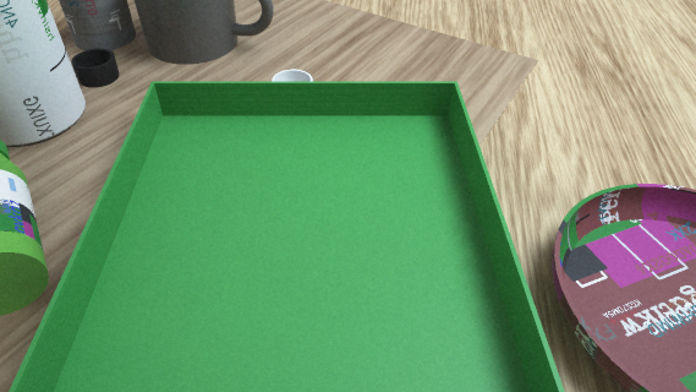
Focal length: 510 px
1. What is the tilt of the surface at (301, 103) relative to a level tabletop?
90 deg
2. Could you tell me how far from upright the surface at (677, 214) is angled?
36 deg
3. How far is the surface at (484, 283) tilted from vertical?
90 deg
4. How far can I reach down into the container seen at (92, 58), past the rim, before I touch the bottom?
1.5 cm
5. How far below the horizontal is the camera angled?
44 deg
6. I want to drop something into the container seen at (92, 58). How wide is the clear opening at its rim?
2.7 cm
